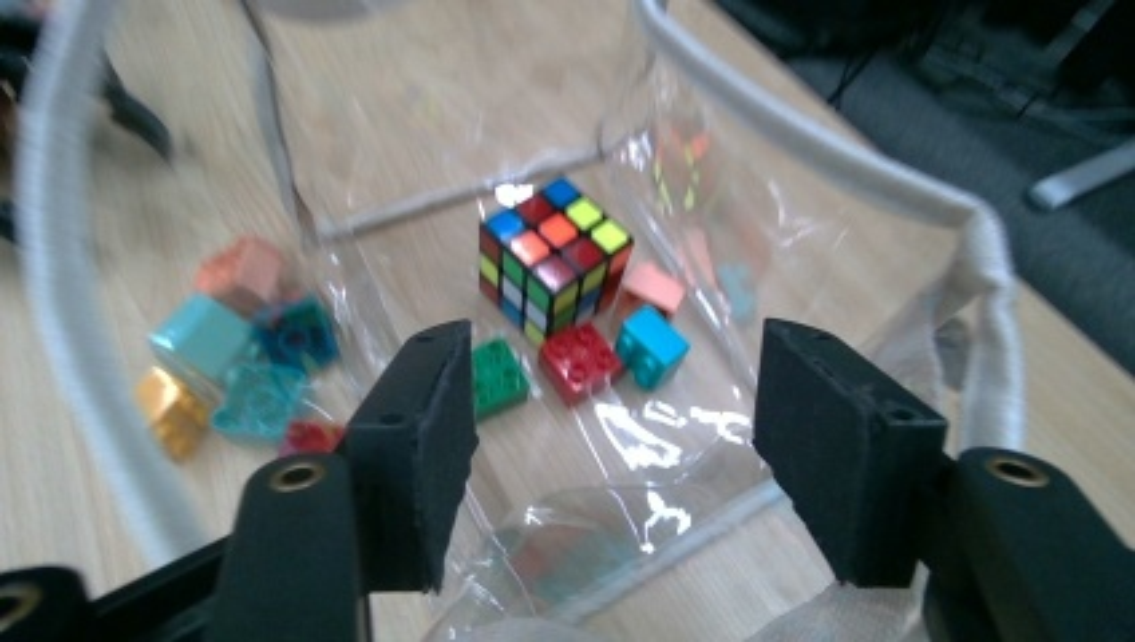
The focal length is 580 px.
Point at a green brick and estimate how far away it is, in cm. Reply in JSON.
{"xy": [499, 378], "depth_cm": 28.1}
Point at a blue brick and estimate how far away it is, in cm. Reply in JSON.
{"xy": [651, 346], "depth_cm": 28.9}
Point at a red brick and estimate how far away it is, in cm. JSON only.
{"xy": [579, 359], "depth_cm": 29.4}
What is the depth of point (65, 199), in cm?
11.5
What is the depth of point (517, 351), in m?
0.32
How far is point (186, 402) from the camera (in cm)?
25.4
